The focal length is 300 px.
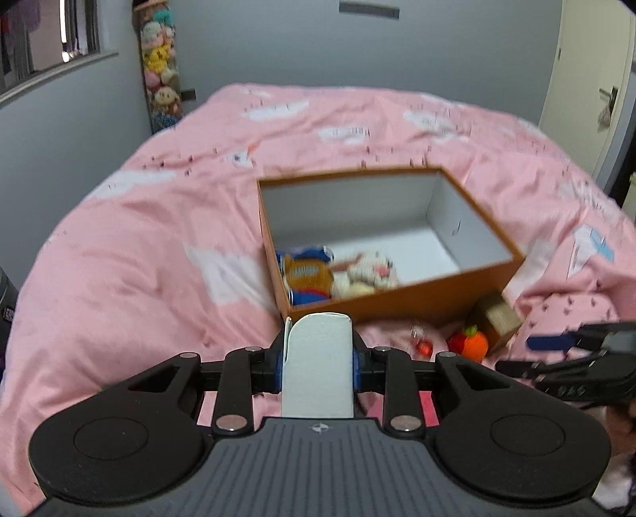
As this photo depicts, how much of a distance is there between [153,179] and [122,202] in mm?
129

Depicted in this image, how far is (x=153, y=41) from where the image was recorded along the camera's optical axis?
1337 millimetres

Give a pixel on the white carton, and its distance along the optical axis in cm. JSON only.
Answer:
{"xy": [318, 370], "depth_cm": 10.2}

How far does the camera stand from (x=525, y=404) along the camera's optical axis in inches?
2.18

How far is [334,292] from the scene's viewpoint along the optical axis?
0.35m

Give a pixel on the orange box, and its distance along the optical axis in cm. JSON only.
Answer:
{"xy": [398, 302], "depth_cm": 28.0}

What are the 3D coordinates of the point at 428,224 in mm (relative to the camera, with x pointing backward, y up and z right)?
(-511, 76, 197)

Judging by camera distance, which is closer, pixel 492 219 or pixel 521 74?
pixel 492 219

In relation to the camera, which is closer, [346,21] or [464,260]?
[464,260]

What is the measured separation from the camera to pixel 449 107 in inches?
44.18

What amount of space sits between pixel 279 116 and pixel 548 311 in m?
0.83

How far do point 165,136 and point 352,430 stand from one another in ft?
2.86

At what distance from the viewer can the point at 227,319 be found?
1.092 feet

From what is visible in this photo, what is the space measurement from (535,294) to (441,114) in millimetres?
811

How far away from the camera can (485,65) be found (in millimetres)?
1663

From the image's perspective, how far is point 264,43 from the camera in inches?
64.23

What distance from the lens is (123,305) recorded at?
0.23 m

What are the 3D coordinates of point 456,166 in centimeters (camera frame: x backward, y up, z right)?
(-56.9, 21.6, 29.5)

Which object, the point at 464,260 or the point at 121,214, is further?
the point at 464,260
